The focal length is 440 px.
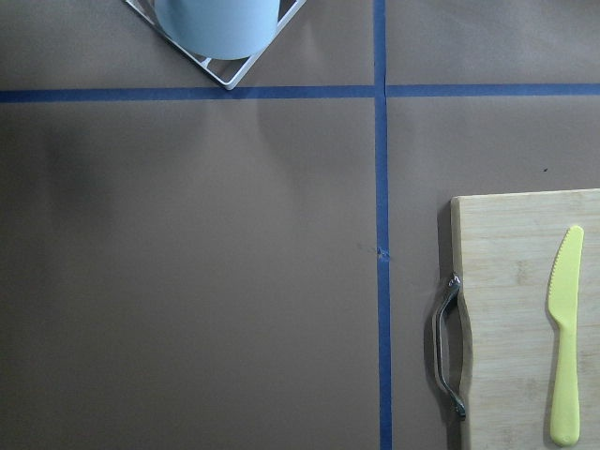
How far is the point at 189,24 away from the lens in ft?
0.774

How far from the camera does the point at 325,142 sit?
35.1cm

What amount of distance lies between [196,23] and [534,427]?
37.3 cm

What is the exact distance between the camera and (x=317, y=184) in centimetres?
35.1

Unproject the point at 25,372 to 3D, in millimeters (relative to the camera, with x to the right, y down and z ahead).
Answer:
(-215, 113, 339)

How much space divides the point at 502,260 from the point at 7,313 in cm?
38.9

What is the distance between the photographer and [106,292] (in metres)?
0.343

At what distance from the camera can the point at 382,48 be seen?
35.3 cm

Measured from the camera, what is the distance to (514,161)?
356 mm

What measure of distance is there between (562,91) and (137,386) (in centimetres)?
41.9

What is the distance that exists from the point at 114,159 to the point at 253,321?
0.552 feet

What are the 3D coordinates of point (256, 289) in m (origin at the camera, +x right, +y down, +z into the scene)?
(-0.035, 0.049, 0.348)

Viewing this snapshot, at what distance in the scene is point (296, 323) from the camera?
34.9cm

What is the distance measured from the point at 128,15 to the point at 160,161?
119 mm

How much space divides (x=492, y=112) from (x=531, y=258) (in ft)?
0.397

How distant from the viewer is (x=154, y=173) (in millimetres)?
345

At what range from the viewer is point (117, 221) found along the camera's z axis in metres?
0.343

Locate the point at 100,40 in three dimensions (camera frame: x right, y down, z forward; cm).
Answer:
(-15.8, -14.8, 34.4)
